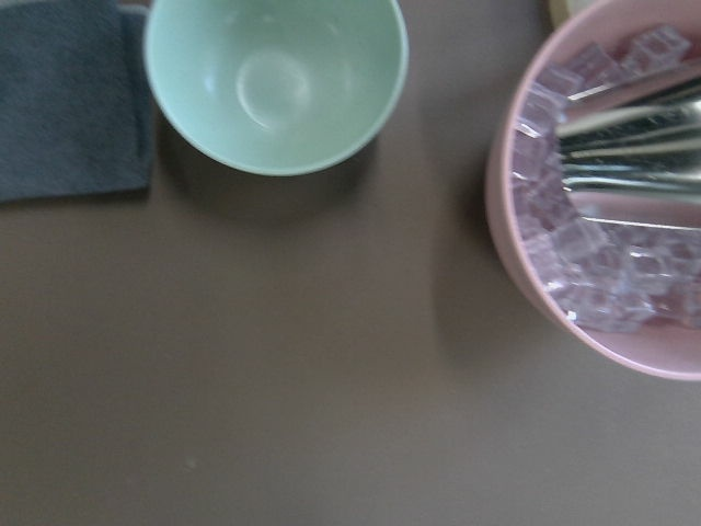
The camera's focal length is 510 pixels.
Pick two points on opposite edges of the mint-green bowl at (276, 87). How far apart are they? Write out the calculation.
Real span ≈ 12.6 cm
Edge pixels: (152, 87), (401, 87)
Apparent span = 401 - 152 = 249 px
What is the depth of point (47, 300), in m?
0.296
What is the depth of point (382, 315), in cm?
31.9
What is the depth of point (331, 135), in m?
0.292
